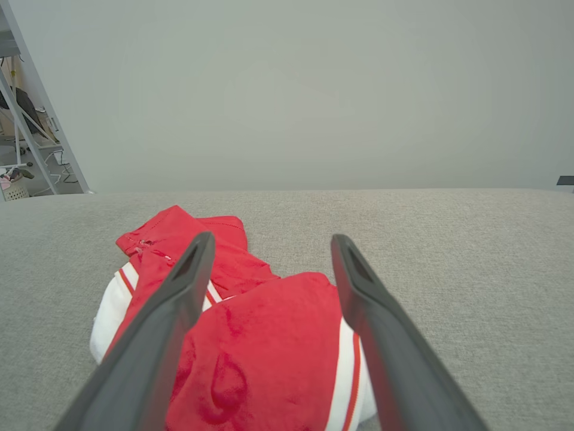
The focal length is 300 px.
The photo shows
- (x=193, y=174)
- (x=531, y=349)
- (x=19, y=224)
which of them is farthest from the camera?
(x=193, y=174)

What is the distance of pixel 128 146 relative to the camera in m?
0.715

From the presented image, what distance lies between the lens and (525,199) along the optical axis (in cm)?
40.4

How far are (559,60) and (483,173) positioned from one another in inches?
8.58

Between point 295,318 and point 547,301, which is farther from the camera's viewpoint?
point 547,301

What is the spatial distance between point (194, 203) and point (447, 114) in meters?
0.489

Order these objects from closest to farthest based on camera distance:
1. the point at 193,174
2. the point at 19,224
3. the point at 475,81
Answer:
the point at 19,224
the point at 475,81
the point at 193,174

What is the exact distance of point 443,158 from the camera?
611 mm

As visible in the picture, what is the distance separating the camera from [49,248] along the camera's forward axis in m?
0.344

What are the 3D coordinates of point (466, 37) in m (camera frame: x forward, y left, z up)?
(0.499, -0.298, 0.296)

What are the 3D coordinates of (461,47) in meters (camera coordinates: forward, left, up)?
(0.507, -0.293, 0.283)

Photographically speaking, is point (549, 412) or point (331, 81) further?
point (331, 81)

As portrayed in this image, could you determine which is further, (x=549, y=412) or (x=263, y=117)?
(x=263, y=117)

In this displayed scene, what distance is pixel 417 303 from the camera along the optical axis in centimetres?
24.9

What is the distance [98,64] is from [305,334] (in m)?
0.738

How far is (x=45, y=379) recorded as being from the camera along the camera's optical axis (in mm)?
203

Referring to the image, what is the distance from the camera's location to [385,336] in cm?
7.2

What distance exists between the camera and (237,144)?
66.2 cm

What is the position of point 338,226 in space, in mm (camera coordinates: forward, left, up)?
(351, -61, -13)

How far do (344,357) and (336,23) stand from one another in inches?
21.35

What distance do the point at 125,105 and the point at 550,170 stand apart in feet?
2.976

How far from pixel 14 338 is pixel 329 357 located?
0.274 meters

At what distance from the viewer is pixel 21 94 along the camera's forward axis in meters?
1.993
